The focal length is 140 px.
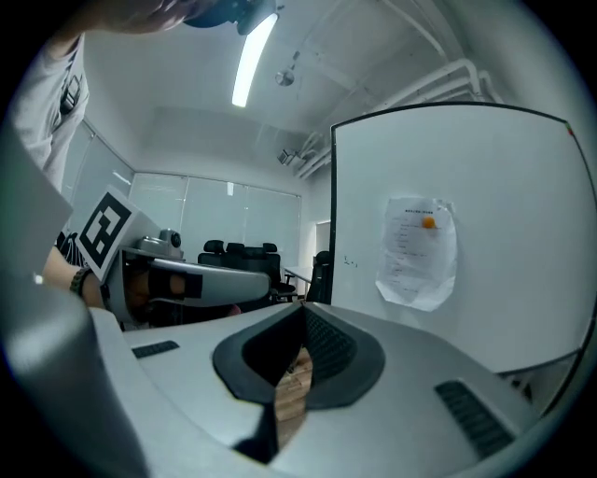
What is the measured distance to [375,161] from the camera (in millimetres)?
397

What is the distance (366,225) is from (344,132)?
382 millimetres

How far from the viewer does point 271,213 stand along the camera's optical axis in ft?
9.44

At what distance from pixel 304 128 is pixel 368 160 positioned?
2835 millimetres

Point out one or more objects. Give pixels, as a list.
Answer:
- ceiling light (251, 61)

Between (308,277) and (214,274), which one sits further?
(308,277)

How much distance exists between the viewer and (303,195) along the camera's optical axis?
127.12 inches

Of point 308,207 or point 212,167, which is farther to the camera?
point 308,207

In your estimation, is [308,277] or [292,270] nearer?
[308,277]

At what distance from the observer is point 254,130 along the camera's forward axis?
262.1cm

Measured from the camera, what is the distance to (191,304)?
85 millimetres

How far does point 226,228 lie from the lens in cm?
245.3

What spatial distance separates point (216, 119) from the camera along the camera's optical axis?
2.25m

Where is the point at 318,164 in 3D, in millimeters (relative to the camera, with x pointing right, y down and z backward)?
(318, -1398, -2592)

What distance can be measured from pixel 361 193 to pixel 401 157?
0.17 meters

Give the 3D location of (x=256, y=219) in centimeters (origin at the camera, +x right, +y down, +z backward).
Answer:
(-90.6, -32.0, -273.1)

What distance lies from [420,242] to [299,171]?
10.159ft

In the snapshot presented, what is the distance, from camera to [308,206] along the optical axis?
10.744 ft
